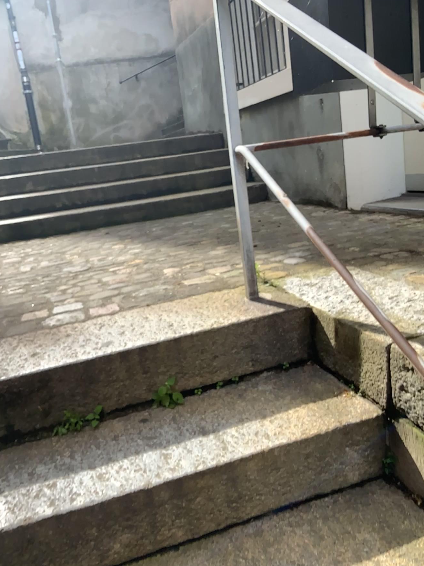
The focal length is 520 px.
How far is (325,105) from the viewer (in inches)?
134

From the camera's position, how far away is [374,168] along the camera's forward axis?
3.03 m

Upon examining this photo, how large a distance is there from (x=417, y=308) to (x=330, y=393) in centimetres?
31

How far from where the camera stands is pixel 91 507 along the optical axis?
1038 millimetres

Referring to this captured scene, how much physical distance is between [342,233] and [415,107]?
1.62 meters

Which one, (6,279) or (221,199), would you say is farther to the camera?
(221,199)

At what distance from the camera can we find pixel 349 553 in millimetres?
1032

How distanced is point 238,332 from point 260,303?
0.13m

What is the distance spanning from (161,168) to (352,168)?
2018 millimetres

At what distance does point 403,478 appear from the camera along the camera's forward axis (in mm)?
1181

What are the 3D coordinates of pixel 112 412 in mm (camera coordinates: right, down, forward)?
(-257, 336, 1354)

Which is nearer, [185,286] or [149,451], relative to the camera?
[149,451]

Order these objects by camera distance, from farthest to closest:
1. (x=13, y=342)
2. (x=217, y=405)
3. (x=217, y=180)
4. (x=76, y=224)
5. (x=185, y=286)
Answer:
(x=217, y=180)
(x=76, y=224)
(x=185, y=286)
(x=13, y=342)
(x=217, y=405)

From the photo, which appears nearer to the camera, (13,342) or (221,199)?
(13,342)

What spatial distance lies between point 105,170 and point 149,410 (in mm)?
3544

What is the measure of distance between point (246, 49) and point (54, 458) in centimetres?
409

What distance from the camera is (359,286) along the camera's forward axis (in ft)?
4.82

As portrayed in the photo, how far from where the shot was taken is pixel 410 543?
104 centimetres

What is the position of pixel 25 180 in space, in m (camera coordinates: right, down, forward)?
(-1.55, -0.85, 4.30)

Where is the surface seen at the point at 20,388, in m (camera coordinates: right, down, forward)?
(-0.47, 0.26, 1.28)

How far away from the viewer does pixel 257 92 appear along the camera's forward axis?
13.1ft

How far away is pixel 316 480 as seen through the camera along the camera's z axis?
47.6 inches

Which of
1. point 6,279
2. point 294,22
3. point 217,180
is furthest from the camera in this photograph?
point 217,180
